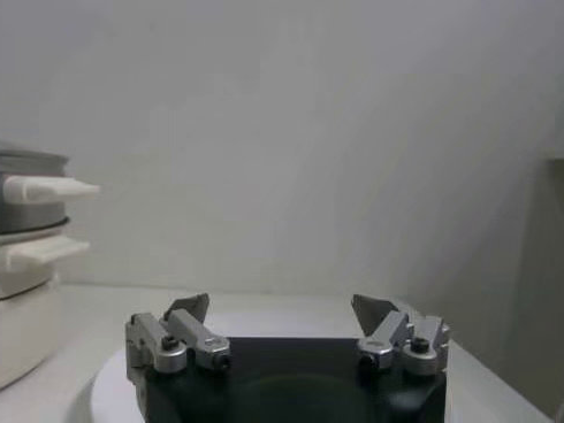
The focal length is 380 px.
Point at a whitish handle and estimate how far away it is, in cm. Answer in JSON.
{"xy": [28, 190], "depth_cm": 32.2}
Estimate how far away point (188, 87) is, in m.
0.66
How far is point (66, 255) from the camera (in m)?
0.36
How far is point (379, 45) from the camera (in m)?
0.66
